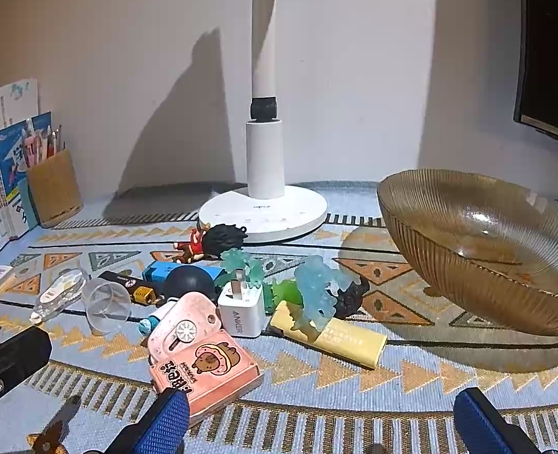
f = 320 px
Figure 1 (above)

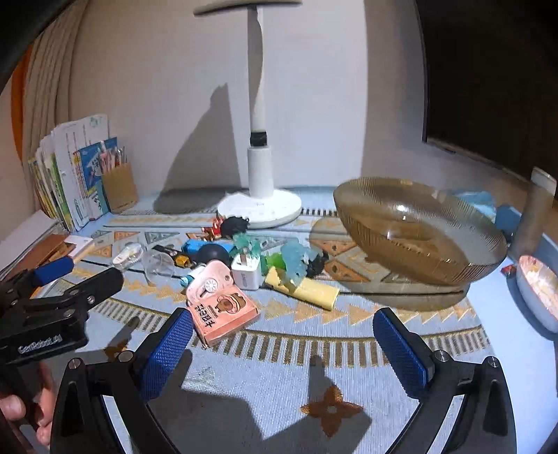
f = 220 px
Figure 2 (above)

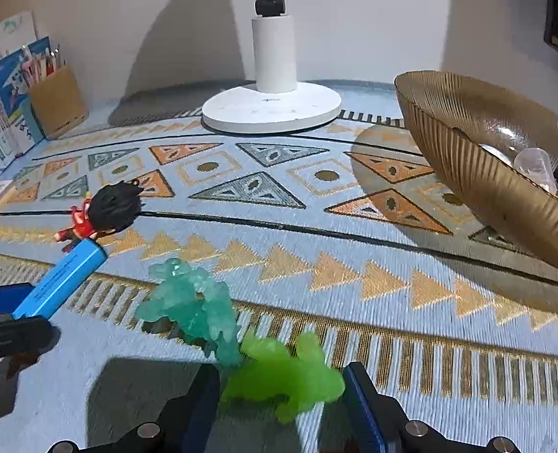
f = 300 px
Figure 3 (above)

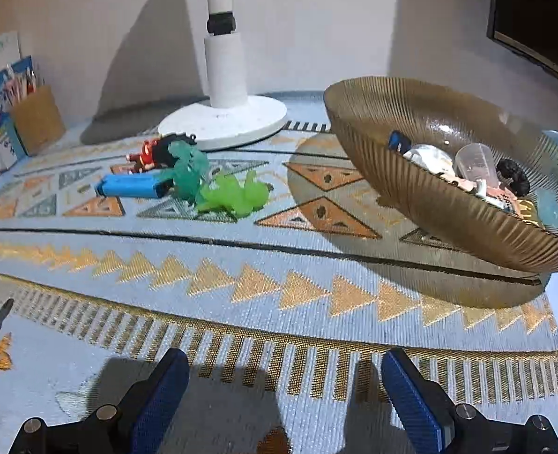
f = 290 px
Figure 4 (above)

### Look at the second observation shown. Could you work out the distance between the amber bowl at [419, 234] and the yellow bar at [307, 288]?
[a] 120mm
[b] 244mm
b

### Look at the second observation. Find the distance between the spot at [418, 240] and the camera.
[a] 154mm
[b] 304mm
b

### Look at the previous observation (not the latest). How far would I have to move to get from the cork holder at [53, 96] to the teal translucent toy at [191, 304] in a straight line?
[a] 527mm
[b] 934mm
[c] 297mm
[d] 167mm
a

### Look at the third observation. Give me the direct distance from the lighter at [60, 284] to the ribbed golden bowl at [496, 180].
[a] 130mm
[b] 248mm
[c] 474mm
b

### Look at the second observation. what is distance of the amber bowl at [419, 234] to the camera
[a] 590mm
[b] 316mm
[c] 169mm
b

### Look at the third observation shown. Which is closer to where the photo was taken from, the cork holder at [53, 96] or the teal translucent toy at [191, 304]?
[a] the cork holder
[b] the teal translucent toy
b

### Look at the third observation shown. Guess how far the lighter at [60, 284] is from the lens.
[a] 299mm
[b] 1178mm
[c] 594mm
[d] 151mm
d

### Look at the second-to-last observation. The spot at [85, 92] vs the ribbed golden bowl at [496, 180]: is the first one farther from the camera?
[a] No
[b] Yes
b

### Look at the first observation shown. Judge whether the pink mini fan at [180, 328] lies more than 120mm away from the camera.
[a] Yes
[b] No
a

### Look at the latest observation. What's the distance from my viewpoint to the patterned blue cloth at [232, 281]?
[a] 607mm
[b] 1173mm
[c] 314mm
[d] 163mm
d

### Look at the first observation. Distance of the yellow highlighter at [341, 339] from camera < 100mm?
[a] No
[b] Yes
a

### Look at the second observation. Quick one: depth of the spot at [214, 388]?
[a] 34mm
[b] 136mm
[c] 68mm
b

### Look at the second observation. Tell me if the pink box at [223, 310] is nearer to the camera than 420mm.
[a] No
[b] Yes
b

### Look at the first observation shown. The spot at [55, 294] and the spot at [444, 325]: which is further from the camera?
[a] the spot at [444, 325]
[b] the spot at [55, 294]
b

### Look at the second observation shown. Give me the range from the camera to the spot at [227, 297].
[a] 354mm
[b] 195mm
b

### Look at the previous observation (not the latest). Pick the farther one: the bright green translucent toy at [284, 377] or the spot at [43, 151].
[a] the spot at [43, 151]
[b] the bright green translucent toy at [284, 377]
a

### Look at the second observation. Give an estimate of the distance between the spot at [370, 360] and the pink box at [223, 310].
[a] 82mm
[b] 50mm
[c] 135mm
c

